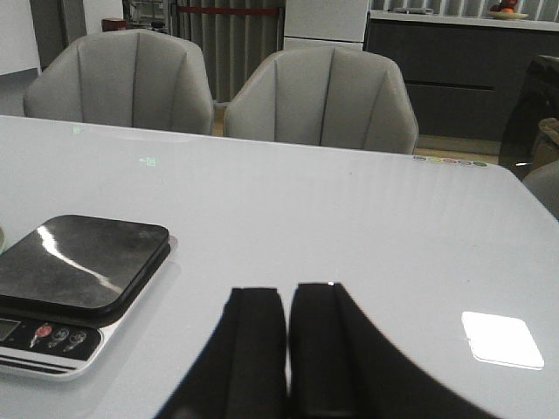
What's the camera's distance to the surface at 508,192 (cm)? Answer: Roughly 73.3cm.
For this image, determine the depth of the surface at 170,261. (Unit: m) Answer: That's 0.485m.
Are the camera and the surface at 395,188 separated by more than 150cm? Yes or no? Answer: No.
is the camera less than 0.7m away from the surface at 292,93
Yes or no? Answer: No.
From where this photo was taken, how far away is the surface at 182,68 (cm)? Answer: It's about 115.0cm away.
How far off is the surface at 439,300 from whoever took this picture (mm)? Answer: The depth is 455mm.
